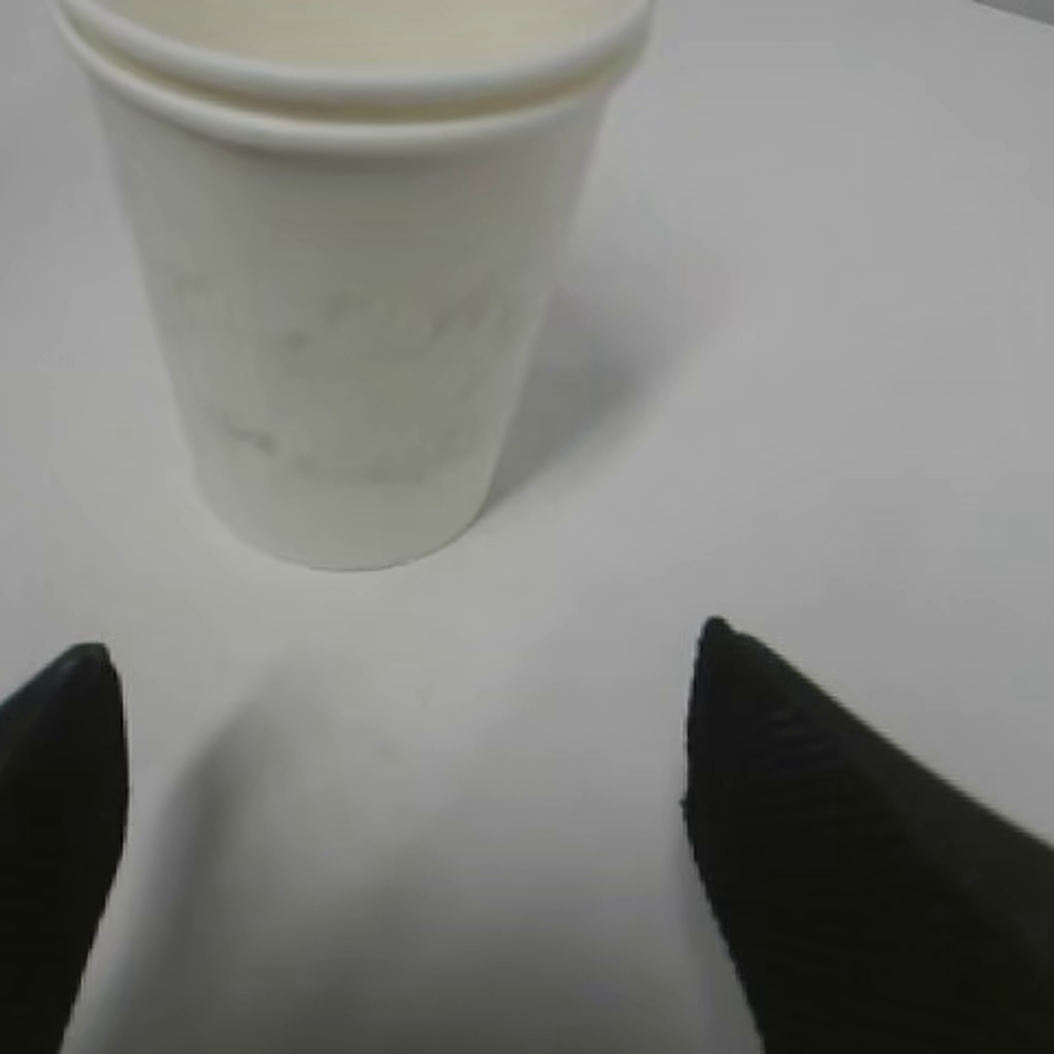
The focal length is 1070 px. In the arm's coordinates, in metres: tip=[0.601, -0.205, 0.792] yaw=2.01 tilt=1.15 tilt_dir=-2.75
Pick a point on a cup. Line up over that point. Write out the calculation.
Cup: at (350, 192)
Spot straight below the gripper: (380, 831)
Offset right in the image ≈ -0.011 m
Offset up in the image ≈ 0.040 m
Image right, in the arm's axes = (cos(yaw), sin(yaw)) = (cos(2.01), sin(2.01)) = (-0.425, 0.905)
Image up, in the arm's axes = (-sin(yaw), cos(yaw)) = (-0.905, -0.425)
Move = offset right · image right + offset up · image up = -0.011 · (-0.425, 0.905) + 0.040 · (-0.905, -0.425) = (-0.032, -0.027) m
Target = tip + move = (0.601, -0.205) + (-0.032, -0.027) = (0.569, -0.232) m
Length of the move = √((-0.032)² + (-0.027)²) = 0.042 m
Lined up before the move (within 0.02 m)? 0.042 ≥ 0.02, so no
